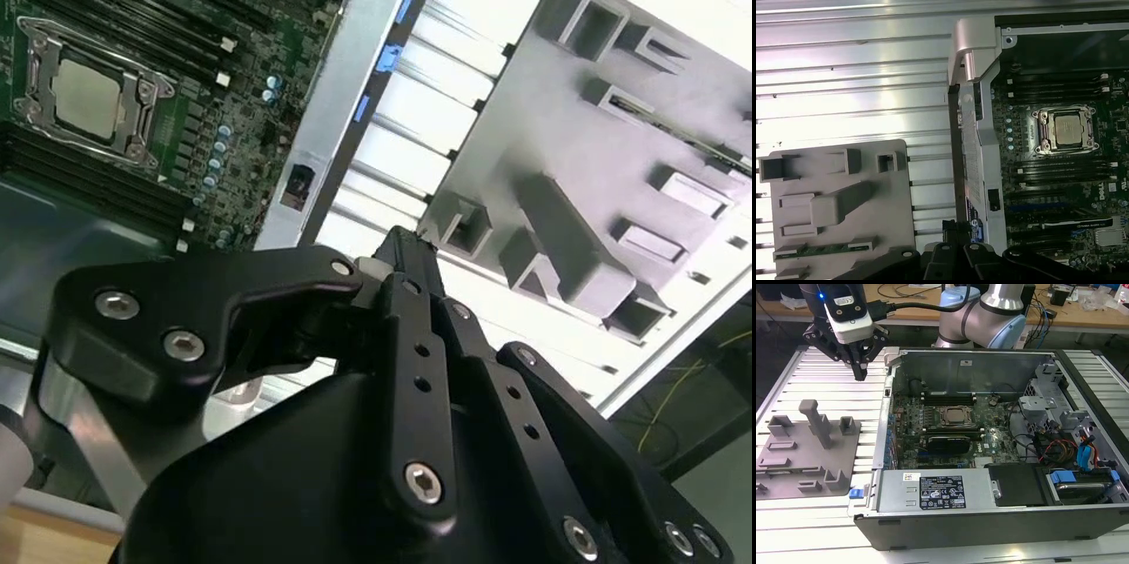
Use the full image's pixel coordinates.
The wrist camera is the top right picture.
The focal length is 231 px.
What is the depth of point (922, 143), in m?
0.374
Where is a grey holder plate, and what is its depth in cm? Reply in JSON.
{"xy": [890, 192], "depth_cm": 36.4}
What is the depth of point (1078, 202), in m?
0.358
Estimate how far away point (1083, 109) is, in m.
0.362
